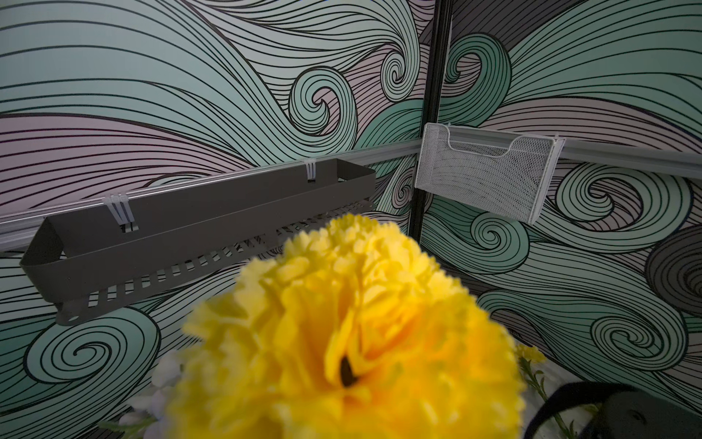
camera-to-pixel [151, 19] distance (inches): 11.6
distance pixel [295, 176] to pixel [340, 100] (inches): 7.0
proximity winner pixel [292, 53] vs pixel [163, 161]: pixel [163, 161]
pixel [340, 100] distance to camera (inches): 19.4
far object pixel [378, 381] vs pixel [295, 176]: pixel [295, 176]
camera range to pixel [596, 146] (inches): 17.0
